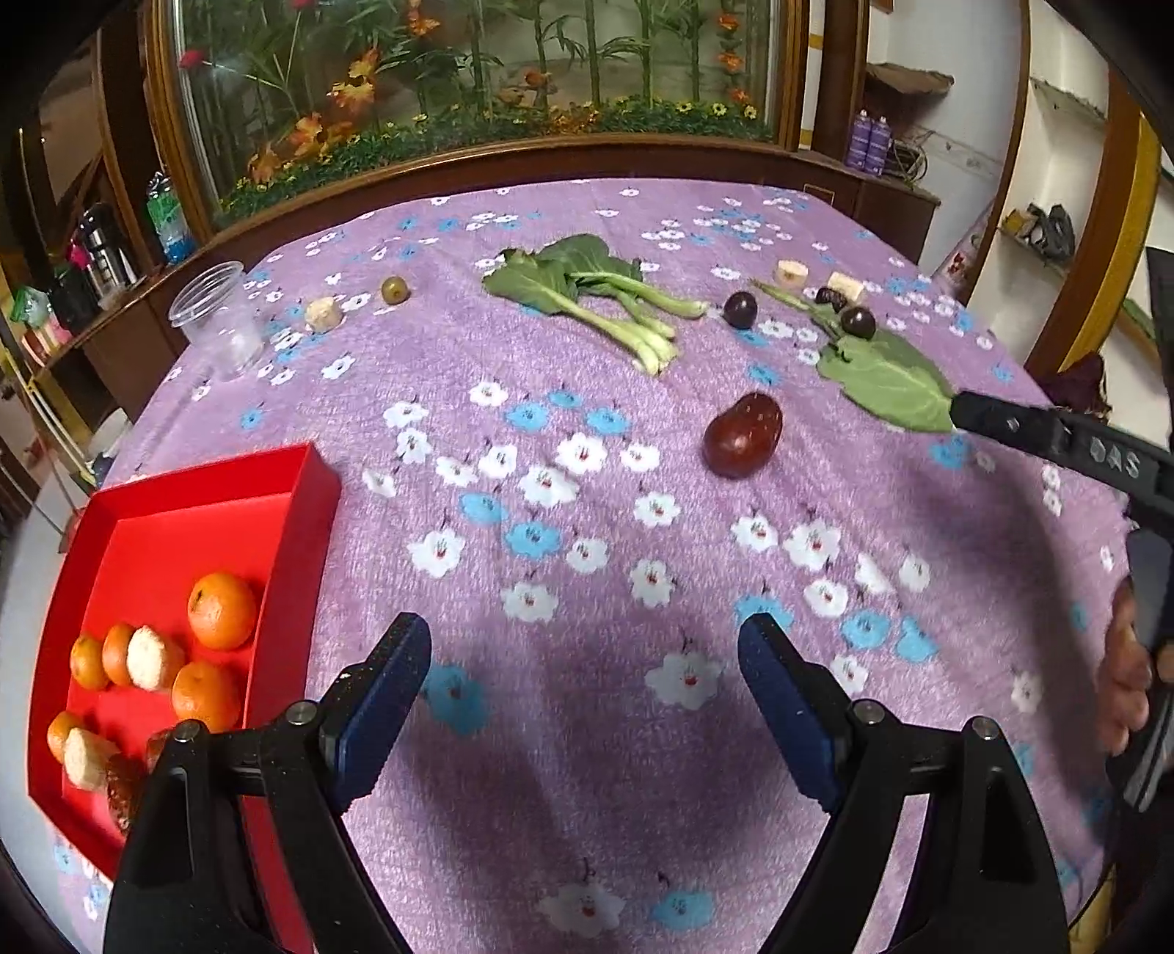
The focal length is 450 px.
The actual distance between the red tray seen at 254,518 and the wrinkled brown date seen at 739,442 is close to 0.250 m.
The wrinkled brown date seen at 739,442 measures 0.031 m across.
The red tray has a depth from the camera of 0.197 m.
